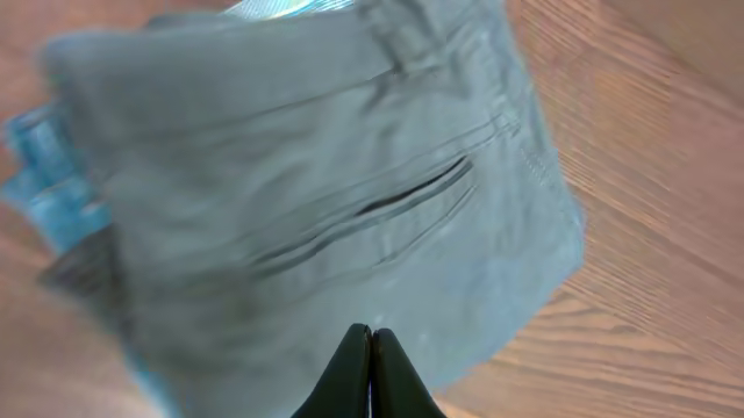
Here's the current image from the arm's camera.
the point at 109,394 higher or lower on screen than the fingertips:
Lower
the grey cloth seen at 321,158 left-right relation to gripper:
Left
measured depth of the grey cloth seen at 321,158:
10.8in
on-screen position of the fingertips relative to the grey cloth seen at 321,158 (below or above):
Below
